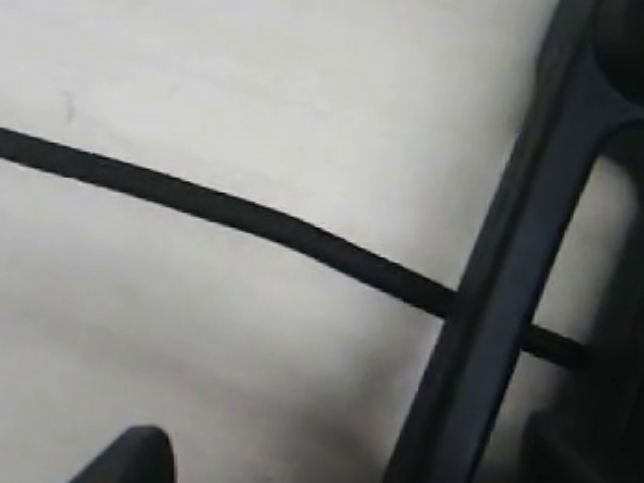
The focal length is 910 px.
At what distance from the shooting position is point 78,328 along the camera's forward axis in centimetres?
21.0

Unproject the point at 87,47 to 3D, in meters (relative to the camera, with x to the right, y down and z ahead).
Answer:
(-0.054, -0.045, 0.213)

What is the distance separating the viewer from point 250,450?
8.47 inches

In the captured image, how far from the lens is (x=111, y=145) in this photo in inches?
8.38

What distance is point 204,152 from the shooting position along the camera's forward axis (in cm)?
21.6

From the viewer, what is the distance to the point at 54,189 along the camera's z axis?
0.689ft

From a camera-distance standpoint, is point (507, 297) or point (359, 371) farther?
point (359, 371)

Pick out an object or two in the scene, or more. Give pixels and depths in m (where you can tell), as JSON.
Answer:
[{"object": "case handle", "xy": [519, 332], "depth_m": 0.182}, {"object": "cord", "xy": [187, 200]}]

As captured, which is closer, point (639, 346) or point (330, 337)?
point (639, 346)

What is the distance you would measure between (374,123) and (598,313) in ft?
0.241

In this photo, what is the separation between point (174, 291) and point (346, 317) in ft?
0.137

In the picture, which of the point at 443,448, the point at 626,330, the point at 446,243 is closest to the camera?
the point at 443,448

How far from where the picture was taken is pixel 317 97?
0.725 ft

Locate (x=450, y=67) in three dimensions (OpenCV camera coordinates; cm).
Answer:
(3.2, -4.3, 22.7)

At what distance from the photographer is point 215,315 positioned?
0.215 metres

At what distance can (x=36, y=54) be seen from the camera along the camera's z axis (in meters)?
0.212

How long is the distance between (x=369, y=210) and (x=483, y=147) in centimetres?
3.3

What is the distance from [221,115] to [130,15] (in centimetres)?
3.1
